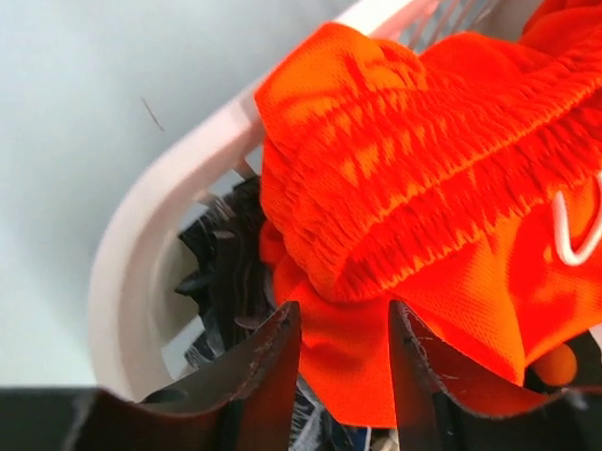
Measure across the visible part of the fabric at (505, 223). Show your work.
Actual size ≈ 15.6 cm
Edge pixels: (470, 33), (531, 363)
Size in the image = √((531 - 470)² + (363 - 33)²) = 336 px
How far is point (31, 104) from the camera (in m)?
0.300
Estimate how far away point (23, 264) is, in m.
0.312
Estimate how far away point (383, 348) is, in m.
0.161
